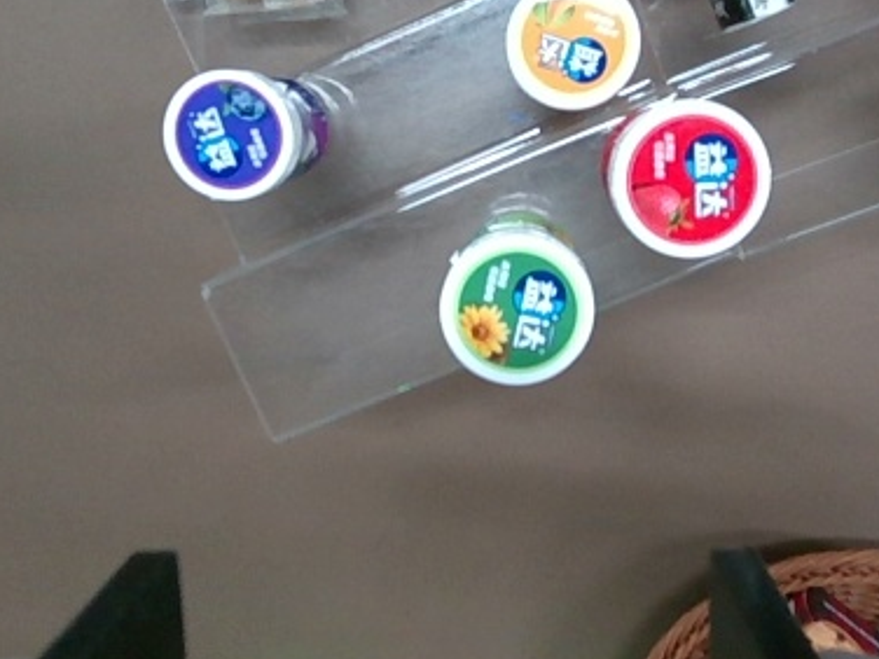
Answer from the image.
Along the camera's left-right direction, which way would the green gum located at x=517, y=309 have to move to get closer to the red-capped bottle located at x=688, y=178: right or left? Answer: right
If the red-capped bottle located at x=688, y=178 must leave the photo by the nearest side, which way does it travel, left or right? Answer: right
